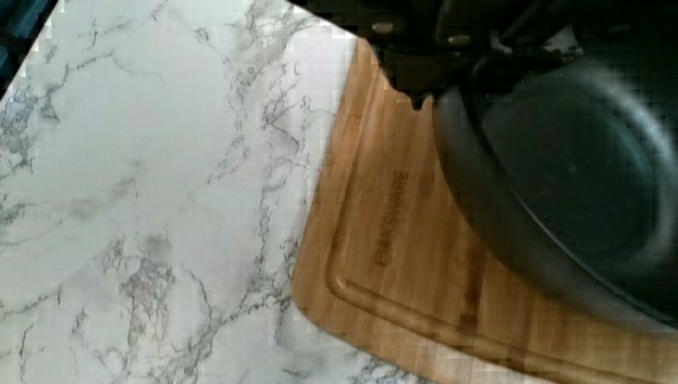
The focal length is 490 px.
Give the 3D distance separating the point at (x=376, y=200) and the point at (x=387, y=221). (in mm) 12 mm.
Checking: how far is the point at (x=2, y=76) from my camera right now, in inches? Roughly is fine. 13 in.
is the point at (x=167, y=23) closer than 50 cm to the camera Yes.
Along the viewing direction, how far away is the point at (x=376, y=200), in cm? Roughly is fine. 24 cm.
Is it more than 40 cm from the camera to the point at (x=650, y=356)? No.
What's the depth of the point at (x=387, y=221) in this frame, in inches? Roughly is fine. 9 in.
